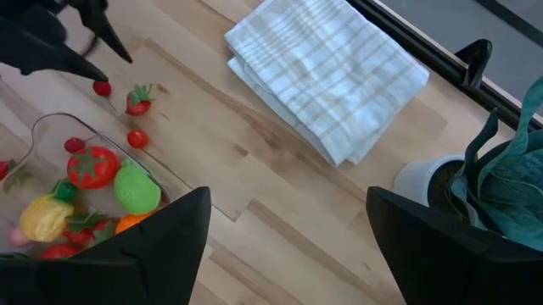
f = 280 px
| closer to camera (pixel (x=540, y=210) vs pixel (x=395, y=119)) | Pixel (x=540, y=210) |
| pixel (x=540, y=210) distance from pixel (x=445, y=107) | 21.1 centimetres |
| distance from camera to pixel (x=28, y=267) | 3.3 centimetres |
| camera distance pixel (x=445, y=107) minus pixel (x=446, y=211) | 9.1 centimetres |
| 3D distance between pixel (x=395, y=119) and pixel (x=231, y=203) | 26.8 centimetres |
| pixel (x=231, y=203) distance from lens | 37.8 centimetres |
